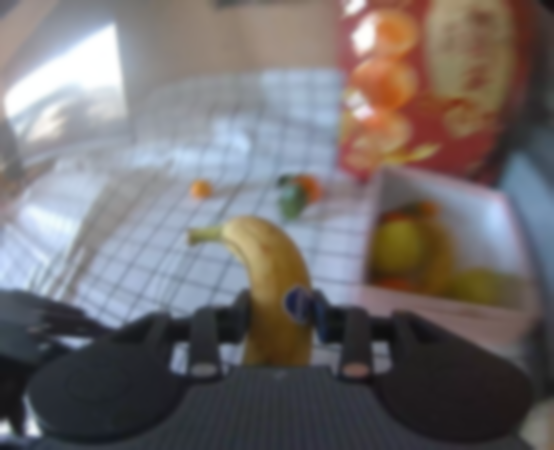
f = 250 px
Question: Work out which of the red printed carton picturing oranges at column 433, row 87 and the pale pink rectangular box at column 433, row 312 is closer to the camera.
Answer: The pale pink rectangular box.

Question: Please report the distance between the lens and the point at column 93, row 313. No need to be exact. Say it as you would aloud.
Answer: Twenty-seven centimetres.

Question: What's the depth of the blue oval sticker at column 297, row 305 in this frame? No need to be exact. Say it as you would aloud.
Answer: Eleven centimetres.

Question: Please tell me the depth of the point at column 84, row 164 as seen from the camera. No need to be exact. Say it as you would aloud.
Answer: Fifty-four centimetres.

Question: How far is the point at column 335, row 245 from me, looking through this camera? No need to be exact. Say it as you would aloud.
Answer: Thirty-one centimetres.

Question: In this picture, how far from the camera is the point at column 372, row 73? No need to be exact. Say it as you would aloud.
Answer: Twenty-seven centimetres.

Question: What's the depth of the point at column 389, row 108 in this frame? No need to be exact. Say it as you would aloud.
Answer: Twenty-nine centimetres.

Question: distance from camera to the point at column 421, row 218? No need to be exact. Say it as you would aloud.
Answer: Twenty-eight centimetres.

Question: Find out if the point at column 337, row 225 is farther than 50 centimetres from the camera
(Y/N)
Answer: N.

